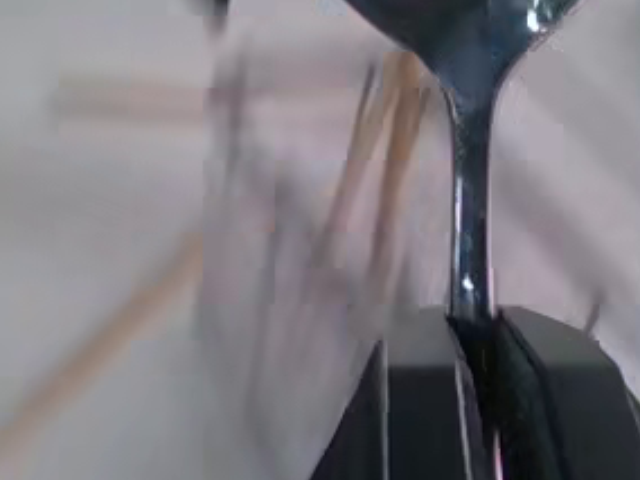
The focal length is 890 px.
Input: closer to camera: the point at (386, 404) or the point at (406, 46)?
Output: the point at (386, 404)
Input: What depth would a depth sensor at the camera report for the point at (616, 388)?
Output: about 74 mm
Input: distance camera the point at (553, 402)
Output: about 71 mm
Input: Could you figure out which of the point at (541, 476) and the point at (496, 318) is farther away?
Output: the point at (496, 318)
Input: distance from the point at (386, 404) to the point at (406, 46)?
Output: about 58 mm
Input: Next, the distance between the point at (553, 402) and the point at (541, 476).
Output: about 7 mm
